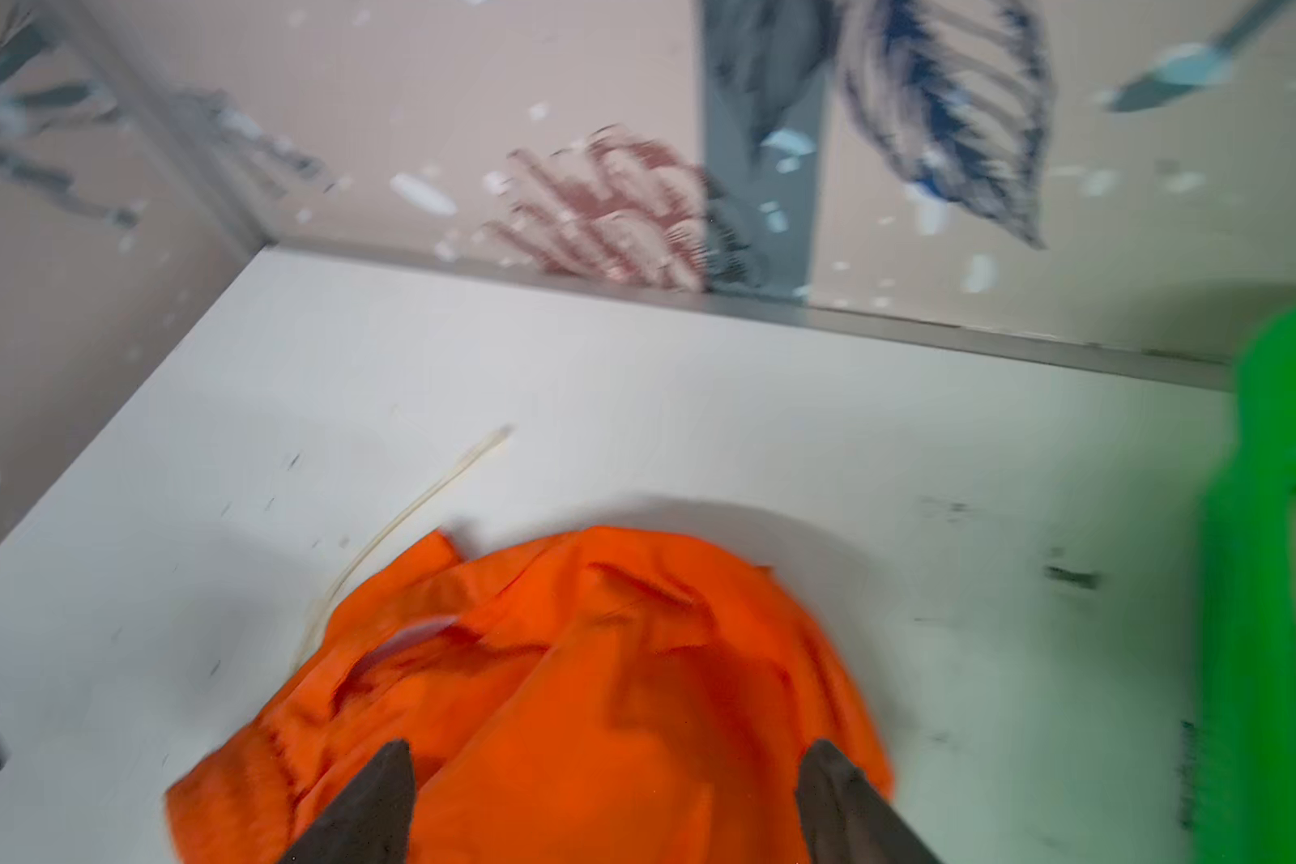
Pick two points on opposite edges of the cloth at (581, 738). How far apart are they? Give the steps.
True size ≈ 32.2 cm
Edges: (232, 738), (876, 738)
Apparent size = 876 - 232 = 644 px
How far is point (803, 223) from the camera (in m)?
0.407
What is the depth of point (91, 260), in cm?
53.8
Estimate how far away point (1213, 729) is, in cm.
23.2
